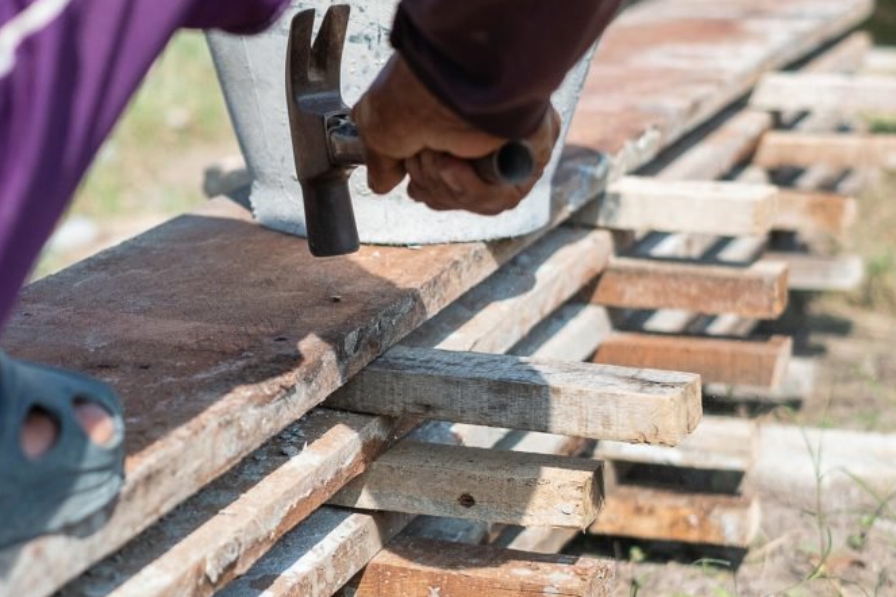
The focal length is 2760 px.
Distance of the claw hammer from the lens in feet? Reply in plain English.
Somewhere near 4.8 ft.
